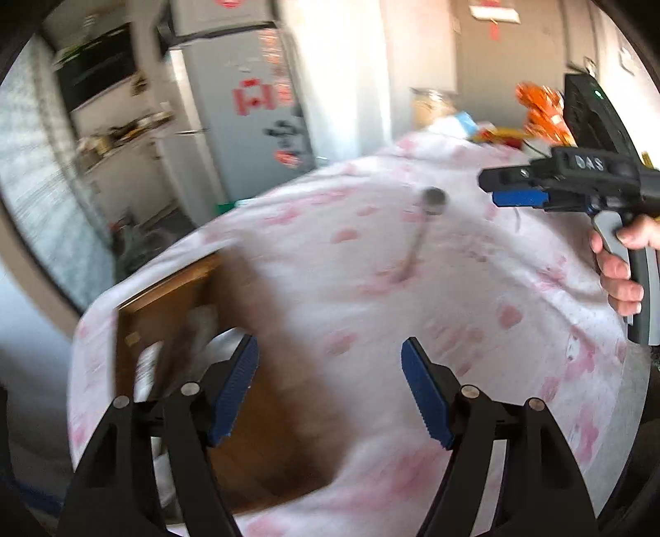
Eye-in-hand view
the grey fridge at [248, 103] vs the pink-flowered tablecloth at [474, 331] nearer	The pink-flowered tablecloth.
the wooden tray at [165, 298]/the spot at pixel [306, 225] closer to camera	The wooden tray at [165, 298].
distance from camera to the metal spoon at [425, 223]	31.2 cm.
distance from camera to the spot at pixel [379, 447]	15.0 cm.
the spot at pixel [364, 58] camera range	60.3 cm.
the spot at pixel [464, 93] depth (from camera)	98.1 cm.
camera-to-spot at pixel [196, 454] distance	4.6 cm.
